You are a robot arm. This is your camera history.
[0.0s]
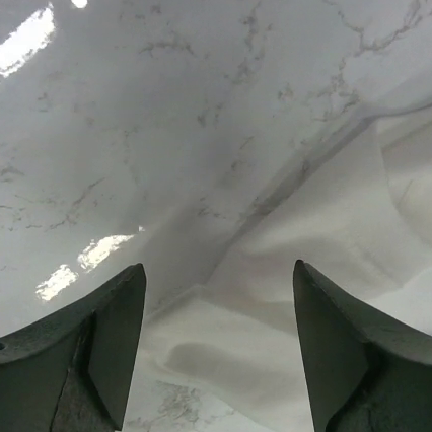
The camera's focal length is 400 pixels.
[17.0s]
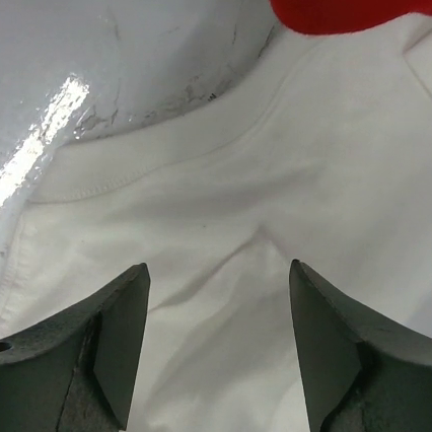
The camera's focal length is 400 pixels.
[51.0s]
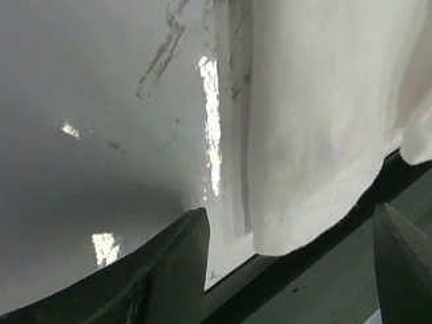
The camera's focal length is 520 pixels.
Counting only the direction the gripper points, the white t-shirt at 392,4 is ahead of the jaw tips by 60 millimetres.
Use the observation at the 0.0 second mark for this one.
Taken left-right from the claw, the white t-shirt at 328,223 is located 49 millimetres to the right.
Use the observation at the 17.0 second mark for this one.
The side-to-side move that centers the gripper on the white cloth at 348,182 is 66 millimetres to the right.
